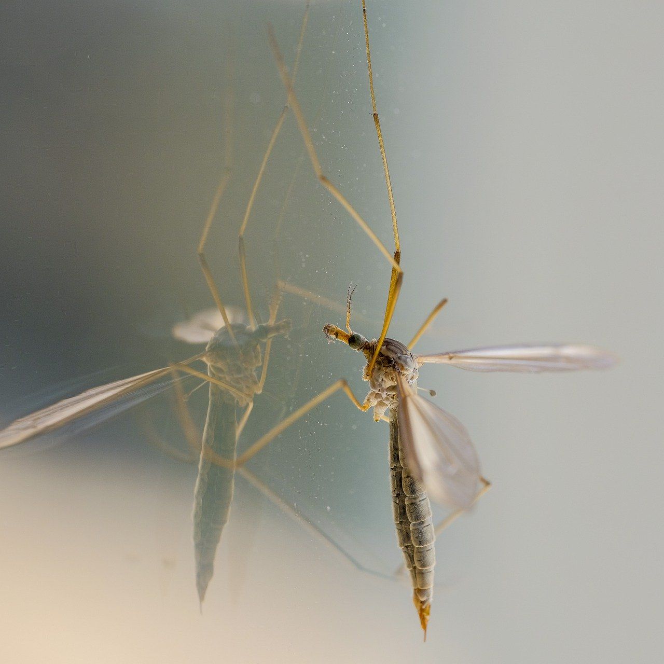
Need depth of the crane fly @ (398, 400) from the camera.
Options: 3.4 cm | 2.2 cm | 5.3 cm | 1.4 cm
5.3 cm
